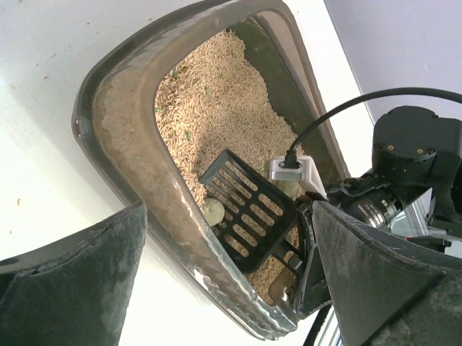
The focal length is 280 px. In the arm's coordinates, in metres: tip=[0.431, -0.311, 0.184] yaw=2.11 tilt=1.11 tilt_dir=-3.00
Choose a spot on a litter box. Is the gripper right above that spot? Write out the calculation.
Litter box: at (114, 127)
Going straight down, the gripper lands at: (161, 206)
Error right in the picture ≈ -0.038 m
Error up in the picture ≈ 0.054 m
Picture right, in the arm's axes = (cos(yaw), sin(yaw)) = (cos(2.11), sin(2.11)) = (-0.513, 0.858)
Picture up, in the arm's axes = (-sin(yaw), cos(yaw)) = (-0.858, -0.513)
Move = error right × picture right + error up × picture up = -0.038 × (-0.513, 0.858) + 0.054 × (-0.858, -0.513) = (-0.027, -0.060) m
Target = tip + move = (0.431, -0.311) + (-0.027, -0.060) = (0.404, -0.371) m
Length of the move = √((-0.027)² + (-0.060)²) = 0.066 m
Lined up (within 0.02 m)? 0.066 ≥ 0.02, so no
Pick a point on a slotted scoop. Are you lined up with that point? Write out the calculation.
Slotted scoop: at (260, 216)
Going straight down, the gripper lands at: (161, 206)
Error right in the picture ≈ 0.130 m
Error up in the picture ≈ -0.015 m
Picture right, in the arm's axes = (cos(yaw), sin(yaw)) = (cos(2.11), sin(2.11)) = (-0.513, 0.858)
Picture up, in the arm's axes = (-sin(yaw), cos(yaw)) = (-0.858, -0.513)
Move = error right × picture right + error up × picture up = 0.130 × (-0.513, 0.858) + (-0.015) × (-0.858, -0.513) = (-0.054, 0.119) m
Target = tip + move = (0.431, -0.311) + (-0.054, 0.119) = (0.377, -0.192) m
Length of the move = √((-0.054)² + 0.119²) = 0.131 m
Lined up (within 0.02 m)? 0.131 ≥ 0.02, so no
